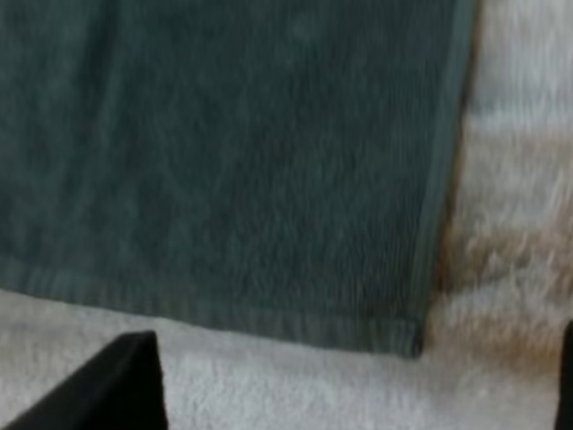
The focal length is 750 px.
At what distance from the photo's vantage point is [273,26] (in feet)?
1.020

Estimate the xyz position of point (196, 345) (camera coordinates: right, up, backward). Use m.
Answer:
(-0.037, -0.054, -0.314)

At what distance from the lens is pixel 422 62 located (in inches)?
11.24

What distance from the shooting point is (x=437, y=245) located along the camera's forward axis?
0.278 m

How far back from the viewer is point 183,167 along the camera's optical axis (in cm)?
32.2

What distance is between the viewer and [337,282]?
291 mm

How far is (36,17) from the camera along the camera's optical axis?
358mm

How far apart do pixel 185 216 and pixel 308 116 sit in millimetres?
67

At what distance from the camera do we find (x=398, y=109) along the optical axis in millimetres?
288

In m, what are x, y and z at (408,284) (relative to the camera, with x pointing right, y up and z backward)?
(0.046, -0.026, -0.281)

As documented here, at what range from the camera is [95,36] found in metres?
0.343

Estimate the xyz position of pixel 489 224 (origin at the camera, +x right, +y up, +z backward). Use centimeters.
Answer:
(7.4, -0.3, -27.2)

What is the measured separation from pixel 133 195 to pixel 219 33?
79mm

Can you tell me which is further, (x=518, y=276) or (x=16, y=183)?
(x=16, y=183)

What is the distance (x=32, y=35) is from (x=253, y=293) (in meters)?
0.165

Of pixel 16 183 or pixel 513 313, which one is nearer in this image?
pixel 513 313

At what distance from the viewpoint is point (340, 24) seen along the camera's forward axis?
11.79 inches

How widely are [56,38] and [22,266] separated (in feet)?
0.345

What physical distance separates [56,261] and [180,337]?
0.236ft

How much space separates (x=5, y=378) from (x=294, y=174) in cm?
16.6
